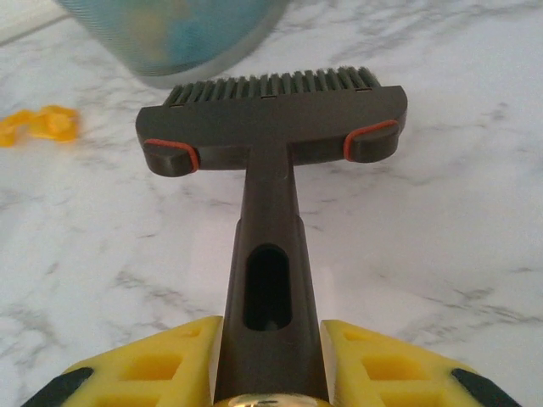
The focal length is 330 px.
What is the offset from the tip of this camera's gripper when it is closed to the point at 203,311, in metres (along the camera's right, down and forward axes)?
(-0.048, 0.037, 0.137)

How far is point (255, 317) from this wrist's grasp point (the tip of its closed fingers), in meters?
0.014

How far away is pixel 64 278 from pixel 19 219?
4.62 inches

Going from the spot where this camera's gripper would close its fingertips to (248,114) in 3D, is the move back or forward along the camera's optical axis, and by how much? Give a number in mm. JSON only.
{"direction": "forward", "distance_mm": 69}

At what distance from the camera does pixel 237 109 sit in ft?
0.544

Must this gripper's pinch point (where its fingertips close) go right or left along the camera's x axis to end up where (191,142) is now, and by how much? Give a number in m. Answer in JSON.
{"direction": "left", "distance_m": 0.037}

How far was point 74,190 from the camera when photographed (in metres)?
0.340

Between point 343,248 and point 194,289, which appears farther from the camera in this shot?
point 194,289

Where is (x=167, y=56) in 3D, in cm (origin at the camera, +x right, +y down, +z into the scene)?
(-9.8, -14.2, 31.4)

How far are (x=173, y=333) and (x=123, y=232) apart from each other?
0.234 metres

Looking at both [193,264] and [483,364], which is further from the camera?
[193,264]

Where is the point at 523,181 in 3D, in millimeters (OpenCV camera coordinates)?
(146, -15, 192)

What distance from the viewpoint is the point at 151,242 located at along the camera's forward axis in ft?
0.897

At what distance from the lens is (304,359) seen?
0.071 meters

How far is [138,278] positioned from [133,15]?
0.217 metres

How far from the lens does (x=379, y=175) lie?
22.6cm

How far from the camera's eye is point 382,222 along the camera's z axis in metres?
0.211

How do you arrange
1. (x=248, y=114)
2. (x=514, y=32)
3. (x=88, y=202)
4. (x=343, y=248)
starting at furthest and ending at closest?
(x=88, y=202) → (x=514, y=32) → (x=343, y=248) → (x=248, y=114)

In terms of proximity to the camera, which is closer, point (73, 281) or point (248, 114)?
point (248, 114)

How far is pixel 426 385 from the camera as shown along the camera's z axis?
0.059 meters

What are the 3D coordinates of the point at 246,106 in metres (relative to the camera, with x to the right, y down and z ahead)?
(-0.012, -0.050, 0.167)

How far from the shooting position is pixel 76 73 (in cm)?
44.8

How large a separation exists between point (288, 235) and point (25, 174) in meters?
0.413

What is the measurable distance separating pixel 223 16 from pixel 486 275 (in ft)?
0.928

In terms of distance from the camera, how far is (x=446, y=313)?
0.178 metres

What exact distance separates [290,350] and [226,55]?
31.1cm

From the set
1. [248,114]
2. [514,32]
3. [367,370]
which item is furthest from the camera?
[514,32]
